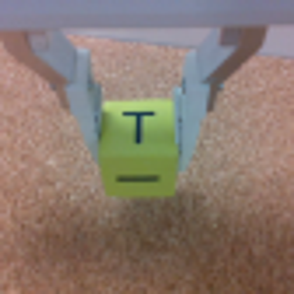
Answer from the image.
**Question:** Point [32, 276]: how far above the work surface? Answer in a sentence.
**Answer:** Measured up from the work surface, point [32, 276] is at 0.0 inches.

